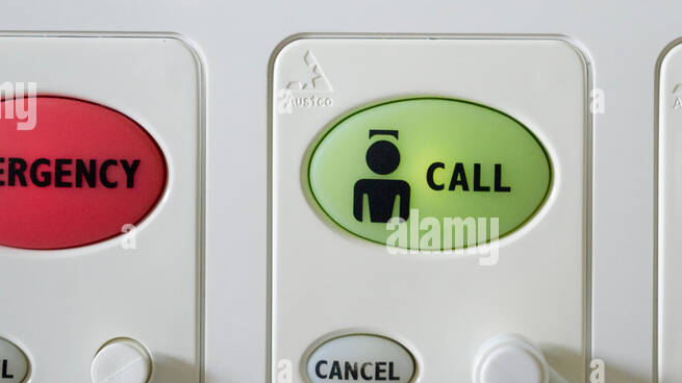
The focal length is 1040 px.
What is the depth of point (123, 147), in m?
0.20
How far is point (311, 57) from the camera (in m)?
0.20
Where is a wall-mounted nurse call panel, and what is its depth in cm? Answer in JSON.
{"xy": [407, 215], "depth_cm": 19.7}
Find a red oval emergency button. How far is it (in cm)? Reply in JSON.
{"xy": [41, 172], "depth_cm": 19.6}
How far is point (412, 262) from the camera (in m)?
0.20
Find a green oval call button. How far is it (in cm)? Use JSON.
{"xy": [429, 173], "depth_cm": 19.7}
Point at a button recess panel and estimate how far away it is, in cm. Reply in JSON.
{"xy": [40, 240], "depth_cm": 19.6}
